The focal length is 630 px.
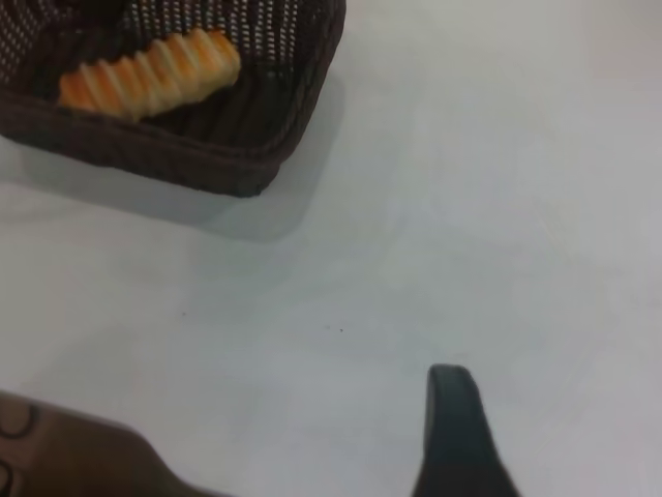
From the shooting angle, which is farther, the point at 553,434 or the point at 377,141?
the point at 377,141

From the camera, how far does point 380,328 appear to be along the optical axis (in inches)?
18.06

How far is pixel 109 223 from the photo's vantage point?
0.493 metres

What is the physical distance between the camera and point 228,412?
0.424 meters

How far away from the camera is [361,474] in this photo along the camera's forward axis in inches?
16.07

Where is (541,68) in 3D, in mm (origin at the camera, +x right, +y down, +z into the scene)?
(204, -174, 598)

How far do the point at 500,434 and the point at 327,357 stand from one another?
12.7cm

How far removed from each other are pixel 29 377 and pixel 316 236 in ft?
0.740

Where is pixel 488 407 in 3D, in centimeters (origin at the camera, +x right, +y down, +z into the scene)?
(11.2, 10.5, 43.4)

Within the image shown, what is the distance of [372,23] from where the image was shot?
61.8cm

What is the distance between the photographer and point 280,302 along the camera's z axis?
466mm

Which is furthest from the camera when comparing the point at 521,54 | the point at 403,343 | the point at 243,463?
the point at 521,54

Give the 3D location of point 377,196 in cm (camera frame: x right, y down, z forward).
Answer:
(4.3, -4.7, 51.7)

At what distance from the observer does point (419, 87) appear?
0.579 metres

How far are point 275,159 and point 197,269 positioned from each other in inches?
4.40

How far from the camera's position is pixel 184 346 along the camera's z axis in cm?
44.6

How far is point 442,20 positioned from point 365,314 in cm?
33.0

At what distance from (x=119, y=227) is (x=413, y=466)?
0.281 metres

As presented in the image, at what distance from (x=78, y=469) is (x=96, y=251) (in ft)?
0.525

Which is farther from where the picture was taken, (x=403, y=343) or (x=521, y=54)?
(x=521, y=54)

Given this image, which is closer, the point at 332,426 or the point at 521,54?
the point at 332,426

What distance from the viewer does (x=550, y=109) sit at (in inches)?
22.56

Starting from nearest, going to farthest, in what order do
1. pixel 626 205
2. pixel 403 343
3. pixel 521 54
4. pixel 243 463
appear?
1. pixel 243 463
2. pixel 403 343
3. pixel 626 205
4. pixel 521 54
